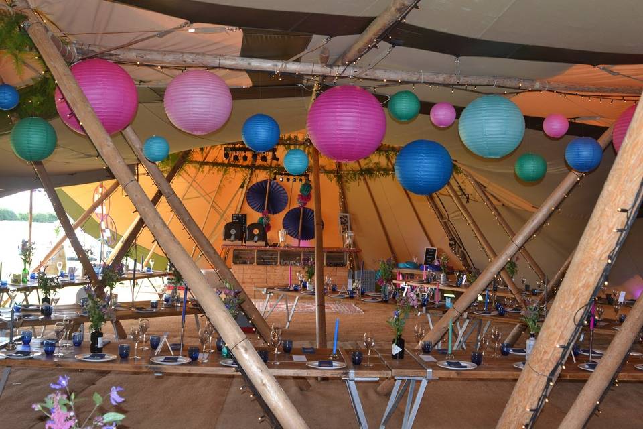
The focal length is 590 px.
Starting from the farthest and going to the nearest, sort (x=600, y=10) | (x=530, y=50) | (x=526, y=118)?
(x=526, y=118) → (x=530, y=50) → (x=600, y=10)

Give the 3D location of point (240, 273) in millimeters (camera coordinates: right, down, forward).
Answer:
(-1829, 1317, 13367)

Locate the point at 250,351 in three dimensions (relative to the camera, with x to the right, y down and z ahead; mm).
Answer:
(-337, 654, 2840)

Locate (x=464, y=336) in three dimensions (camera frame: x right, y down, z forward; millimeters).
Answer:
(1880, 1598, 7816)

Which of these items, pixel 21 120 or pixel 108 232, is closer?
pixel 21 120

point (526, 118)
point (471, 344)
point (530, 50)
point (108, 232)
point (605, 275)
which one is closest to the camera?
point (605, 275)

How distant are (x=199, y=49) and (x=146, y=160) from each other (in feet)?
3.82

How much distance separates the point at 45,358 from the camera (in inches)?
153

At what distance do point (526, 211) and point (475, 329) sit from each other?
220 cm

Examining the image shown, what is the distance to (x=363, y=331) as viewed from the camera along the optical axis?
9.27 metres

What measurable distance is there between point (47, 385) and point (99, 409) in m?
1.13

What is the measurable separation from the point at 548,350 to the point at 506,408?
0.41m

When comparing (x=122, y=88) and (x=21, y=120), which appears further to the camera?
(x=21, y=120)

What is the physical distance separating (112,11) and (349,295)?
534 cm

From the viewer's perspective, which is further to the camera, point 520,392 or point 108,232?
point 108,232

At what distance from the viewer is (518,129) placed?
415cm

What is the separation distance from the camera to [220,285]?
9383mm

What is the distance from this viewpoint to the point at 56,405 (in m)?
1.50

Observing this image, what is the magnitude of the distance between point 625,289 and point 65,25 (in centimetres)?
851

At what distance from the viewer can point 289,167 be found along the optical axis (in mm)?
5500

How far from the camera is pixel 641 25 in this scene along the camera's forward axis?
143 inches

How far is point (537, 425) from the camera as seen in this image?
16.0 ft

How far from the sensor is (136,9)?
3.81 metres
